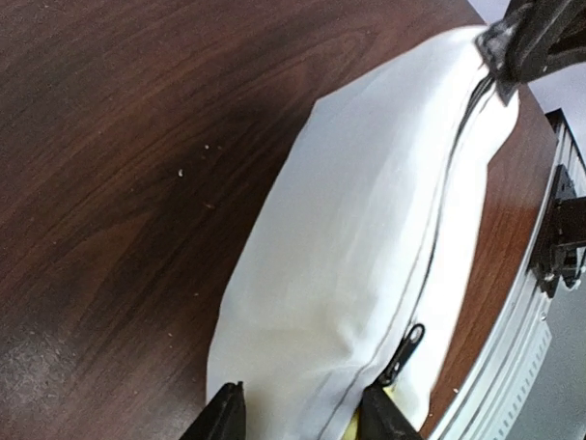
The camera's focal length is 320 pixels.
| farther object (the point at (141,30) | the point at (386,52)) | point at (386,52) |
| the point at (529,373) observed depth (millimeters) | 274 |
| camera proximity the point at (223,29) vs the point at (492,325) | point at (223,29) |
